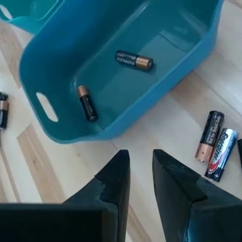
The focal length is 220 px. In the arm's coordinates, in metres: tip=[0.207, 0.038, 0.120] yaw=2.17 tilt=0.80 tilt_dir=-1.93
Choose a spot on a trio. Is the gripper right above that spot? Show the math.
Trio: pixel (228, 154)
Spot straight below the gripper: (195, 171)
Gap right in the image: about 0.031 m
Gap up in the image: about 0.015 m
Image right, in the arm's axes = (cos(yaw), sin(yaw)) = (cos(2.17), sin(2.17)) = (-0.564, 0.826)
Image up, in the arm's axes = (-sin(yaw), cos(yaw)) = (-0.826, -0.564)
Move = gap right * image right + gap up * image up = 0.031 * (-0.564, 0.826) + 0.015 * (-0.826, -0.564) = (-0.030, 0.017) m
Target = tip + move = (0.207, 0.038) + (-0.030, 0.017) = (0.177, 0.055) m
Distance to move = sqrt((-0.030)^2 + 0.017^2) = 0.034 m
Lined up (within 0.02 m)? 0.034 >= 0.02, so no
